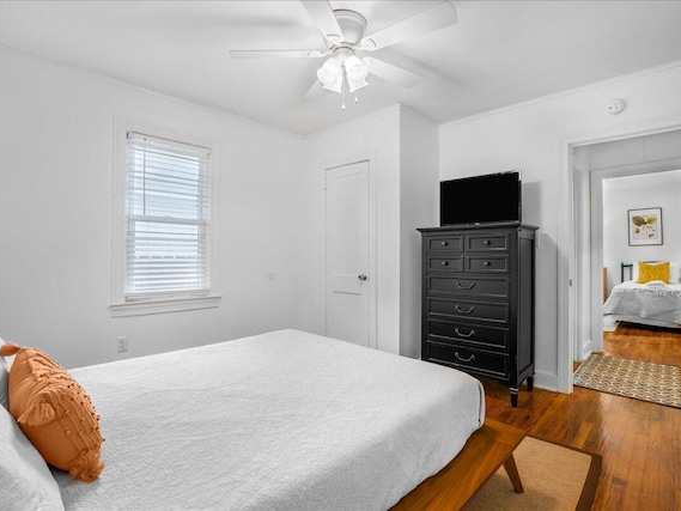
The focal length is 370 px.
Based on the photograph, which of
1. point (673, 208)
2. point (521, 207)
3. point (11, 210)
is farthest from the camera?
point (673, 208)

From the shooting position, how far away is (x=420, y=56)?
264cm

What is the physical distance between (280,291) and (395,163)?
188 centimetres

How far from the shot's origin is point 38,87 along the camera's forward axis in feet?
8.89

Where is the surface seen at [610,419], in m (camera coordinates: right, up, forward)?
(1.95, -1.18, 2.66)

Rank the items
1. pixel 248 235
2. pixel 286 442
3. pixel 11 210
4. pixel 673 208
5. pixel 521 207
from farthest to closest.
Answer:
pixel 673 208, pixel 248 235, pixel 521 207, pixel 11 210, pixel 286 442

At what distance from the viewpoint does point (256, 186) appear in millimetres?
4018

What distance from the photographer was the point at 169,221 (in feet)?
11.0

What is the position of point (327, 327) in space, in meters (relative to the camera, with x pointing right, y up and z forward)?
(-0.15, -0.81, 4.22)

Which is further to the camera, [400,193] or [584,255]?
[584,255]

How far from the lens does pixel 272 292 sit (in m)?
4.15

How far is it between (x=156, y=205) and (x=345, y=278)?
1946mm

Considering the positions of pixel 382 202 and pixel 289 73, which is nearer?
pixel 289 73

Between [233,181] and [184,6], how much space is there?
1.80 m

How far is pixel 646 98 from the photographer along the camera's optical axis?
2.79 meters

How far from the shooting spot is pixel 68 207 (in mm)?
2828

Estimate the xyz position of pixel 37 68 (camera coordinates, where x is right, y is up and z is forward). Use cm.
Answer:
(-216, 133, 271)

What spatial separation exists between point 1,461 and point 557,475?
93.5 inches

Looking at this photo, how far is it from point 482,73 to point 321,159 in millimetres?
1971

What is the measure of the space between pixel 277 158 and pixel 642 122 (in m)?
3.32

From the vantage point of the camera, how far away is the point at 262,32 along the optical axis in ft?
7.85

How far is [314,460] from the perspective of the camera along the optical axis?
106cm
